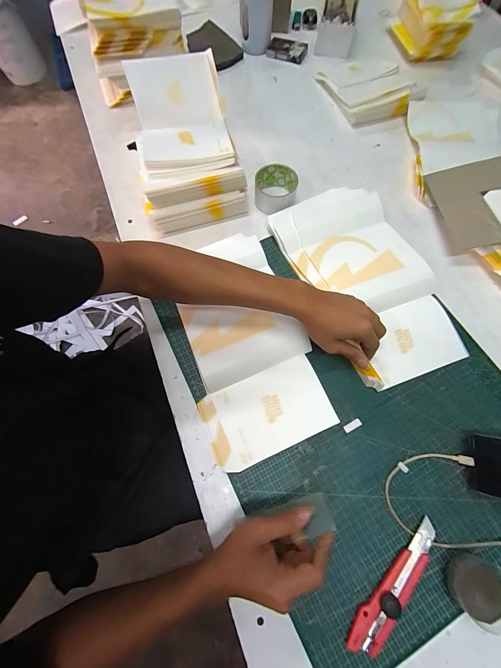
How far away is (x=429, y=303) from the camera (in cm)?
43.2

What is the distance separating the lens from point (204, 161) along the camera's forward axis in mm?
468

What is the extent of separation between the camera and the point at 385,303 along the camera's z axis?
0.43m

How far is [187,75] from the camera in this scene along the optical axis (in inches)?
19.85

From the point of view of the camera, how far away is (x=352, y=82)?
0.65 metres

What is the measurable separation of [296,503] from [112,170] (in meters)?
0.71

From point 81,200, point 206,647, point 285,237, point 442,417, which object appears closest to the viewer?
point 442,417

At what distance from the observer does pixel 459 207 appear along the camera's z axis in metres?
0.50

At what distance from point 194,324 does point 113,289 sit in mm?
124

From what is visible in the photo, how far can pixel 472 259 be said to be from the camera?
479mm

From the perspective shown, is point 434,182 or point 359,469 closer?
point 359,469

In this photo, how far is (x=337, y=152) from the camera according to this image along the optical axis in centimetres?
57.5

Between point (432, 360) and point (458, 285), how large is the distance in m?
0.16

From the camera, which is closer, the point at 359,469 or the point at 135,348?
the point at 359,469

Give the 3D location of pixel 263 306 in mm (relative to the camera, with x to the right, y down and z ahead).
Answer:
(19, -38, 359)

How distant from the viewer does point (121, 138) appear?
0.61m

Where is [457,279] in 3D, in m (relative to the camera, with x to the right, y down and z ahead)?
(0.373, -0.098, 0.463)

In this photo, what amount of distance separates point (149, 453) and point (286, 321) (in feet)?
1.07

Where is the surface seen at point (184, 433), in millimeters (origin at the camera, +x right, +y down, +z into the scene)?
(-97, 147, 379)

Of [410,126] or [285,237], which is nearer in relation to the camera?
[285,237]

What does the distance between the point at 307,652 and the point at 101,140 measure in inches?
38.68

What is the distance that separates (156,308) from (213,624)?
101.0 cm

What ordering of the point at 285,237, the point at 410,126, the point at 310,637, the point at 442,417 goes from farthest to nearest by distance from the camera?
1. the point at 410,126
2. the point at 285,237
3. the point at 442,417
4. the point at 310,637
